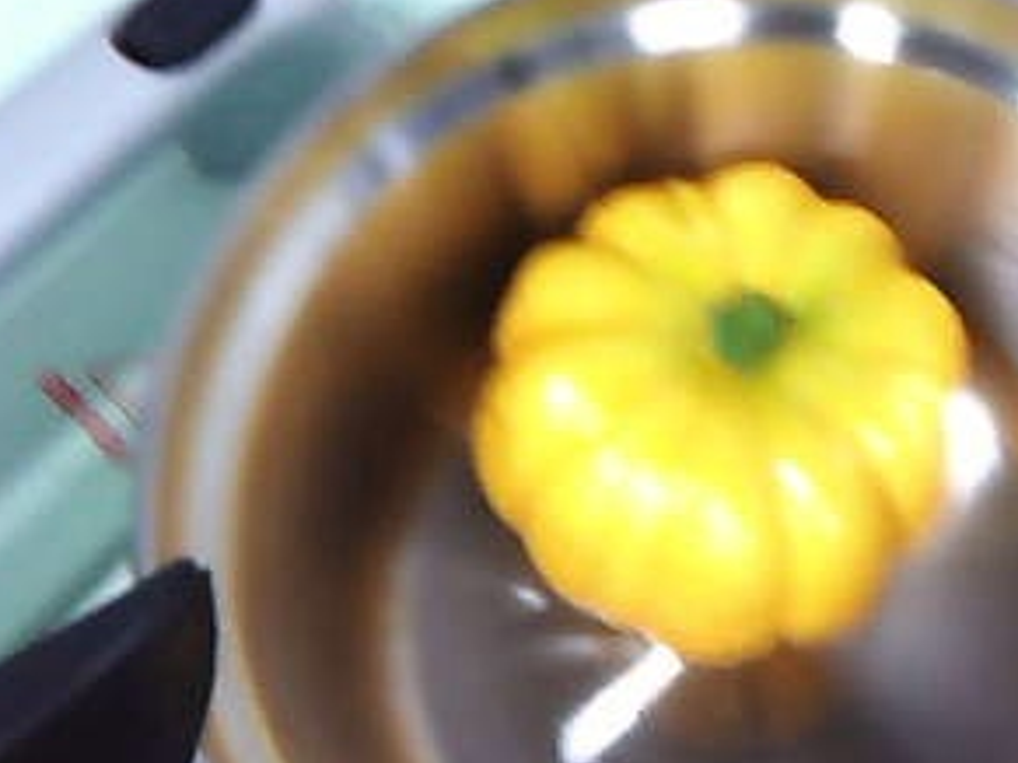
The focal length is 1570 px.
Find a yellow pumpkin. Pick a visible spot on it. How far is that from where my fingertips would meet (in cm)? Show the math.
Where the fingertips would meet: pixel (726, 608), depth ~ 12.3 cm
Yellow pumpkin: pixel (729, 365), depth ~ 24.1 cm
Forward = object depth - fingertip depth = 24.1 - 12.3 = 11.8 cm
Right of the fingertips ~ 0.1 cm
Down from the fingertips ~ -0.9 cm
Total distance = sqrt(forward**2 + right**2 + down**2) = sqrt(11.8**2 + 0.1**2 + (-0.9)**2) = 11.8 cm
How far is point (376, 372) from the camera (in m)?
0.24
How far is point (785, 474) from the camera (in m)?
0.23
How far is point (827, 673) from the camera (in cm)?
26.4
